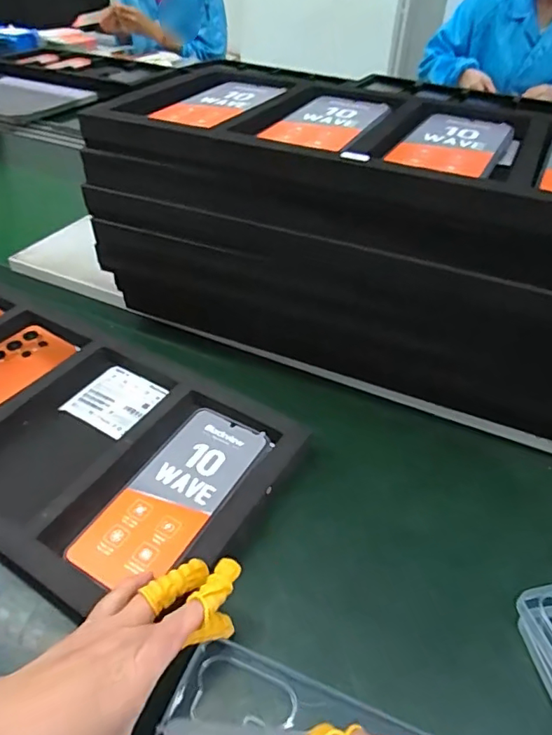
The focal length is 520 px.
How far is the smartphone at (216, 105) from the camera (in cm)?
51.8
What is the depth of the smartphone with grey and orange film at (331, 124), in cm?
47.5
